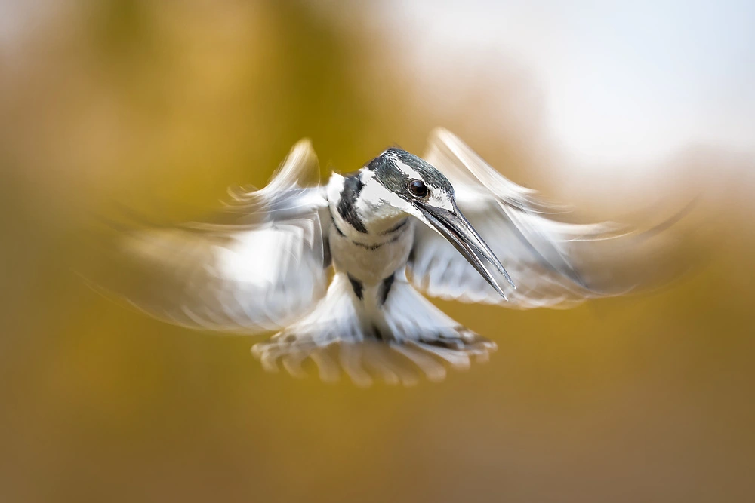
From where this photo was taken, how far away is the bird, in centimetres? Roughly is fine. 54 cm
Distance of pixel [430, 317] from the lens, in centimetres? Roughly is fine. 63 cm
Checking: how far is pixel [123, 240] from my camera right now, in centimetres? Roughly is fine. 49 cm
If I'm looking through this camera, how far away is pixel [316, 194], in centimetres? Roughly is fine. 51 cm
